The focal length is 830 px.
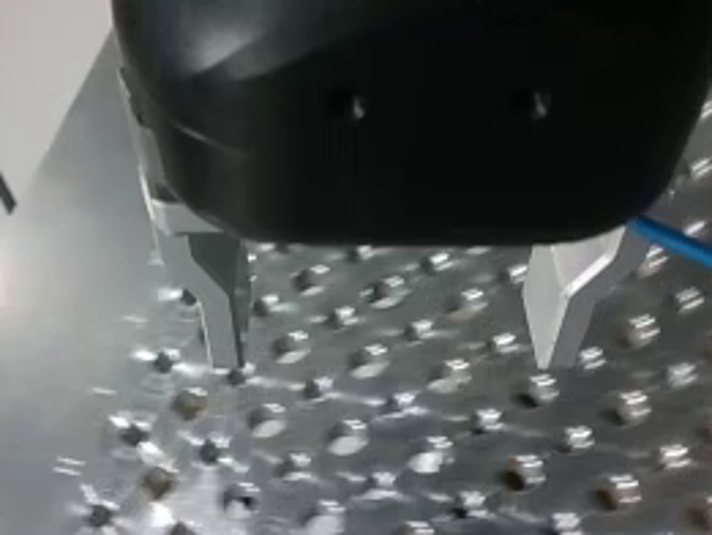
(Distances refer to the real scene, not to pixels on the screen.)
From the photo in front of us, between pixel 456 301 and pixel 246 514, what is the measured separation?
0.073 metres

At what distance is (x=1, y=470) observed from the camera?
19.6 cm

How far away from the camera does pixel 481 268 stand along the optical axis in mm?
213

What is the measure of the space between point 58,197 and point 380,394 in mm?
113

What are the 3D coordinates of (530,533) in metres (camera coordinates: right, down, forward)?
(0.038, 0.057, 0.178)

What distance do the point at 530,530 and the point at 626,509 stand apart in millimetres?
21

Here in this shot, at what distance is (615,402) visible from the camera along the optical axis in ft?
0.627

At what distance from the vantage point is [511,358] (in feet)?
0.653

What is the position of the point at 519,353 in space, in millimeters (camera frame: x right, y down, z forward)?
(39, 21, 199)

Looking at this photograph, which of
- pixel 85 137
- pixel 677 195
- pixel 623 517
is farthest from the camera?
pixel 85 137

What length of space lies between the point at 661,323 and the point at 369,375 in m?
0.071

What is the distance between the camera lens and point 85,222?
0.766 feet

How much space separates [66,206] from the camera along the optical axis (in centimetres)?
23.7

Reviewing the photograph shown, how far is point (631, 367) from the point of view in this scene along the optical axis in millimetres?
195

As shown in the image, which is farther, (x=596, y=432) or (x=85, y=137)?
(x=85, y=137)

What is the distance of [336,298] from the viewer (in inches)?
8.35

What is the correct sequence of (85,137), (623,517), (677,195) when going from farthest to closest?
(85,137) → (677,195) → (623,517)

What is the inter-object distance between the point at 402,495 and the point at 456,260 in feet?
0.206

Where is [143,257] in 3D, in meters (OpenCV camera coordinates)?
(-0.058, -0.003, 0.225)

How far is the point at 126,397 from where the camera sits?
0.666ft

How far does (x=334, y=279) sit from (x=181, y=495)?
6.6 centimetres

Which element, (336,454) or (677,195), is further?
(677,195)
